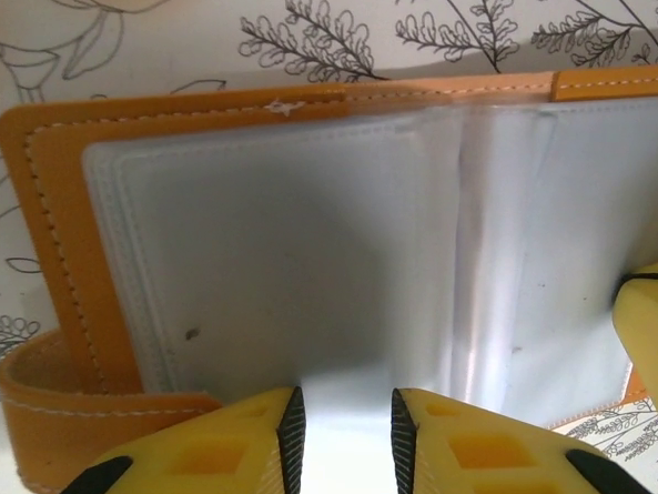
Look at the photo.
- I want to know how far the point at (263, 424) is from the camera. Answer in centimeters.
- Seen from the camera, the point at (263, 424) lies at a depth of 7.3cm.
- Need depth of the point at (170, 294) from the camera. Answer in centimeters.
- The distance from the camera to the point at (170, 294) comes out to 7.9cm.
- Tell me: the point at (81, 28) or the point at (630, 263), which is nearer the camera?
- Looking at the point at (81, 28) and the point at (630, 263), what sits nearer the lens is the point at (81, 28).
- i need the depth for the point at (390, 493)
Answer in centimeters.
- Seen from the camera, the point at (390, 493) lies at a depth of 11.6cm.
